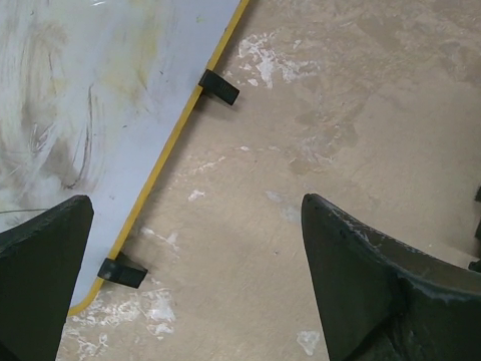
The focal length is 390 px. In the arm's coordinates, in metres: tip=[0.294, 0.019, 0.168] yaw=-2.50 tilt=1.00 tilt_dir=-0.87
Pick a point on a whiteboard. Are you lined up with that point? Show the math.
Whiteboard: pixel (21, 44)
Spot straight below the gripper: (220, 203)
Gap right in the image: about -0.112 m
Gap up in the image: about 0.092 m
Image right, in the arm's axes = (cos(yaw), sin(yaw)) = (cos(-2.50), sin(-2.50)) = (-0.801, -0.598)
Image up, in the arm's axes = (-sin(yaw), cos(yaw)) = (0.598, -0.801)
Move = gap right * image right + gap up * image up = -0.112 * (-0.801, -0.598) + 0.092 * (0.598, -0.801) = (0.145, -0.007) m
Target = tip + move = (0.294, 0.019) + (0.145, -0.007) = (0.439, 0.012) m
Distance to move = sqrt(0.145^2 + (-0.007)^2) = 0.145 m
Lined up (within 0.02 m)? 0.145 >= 0.02, so no
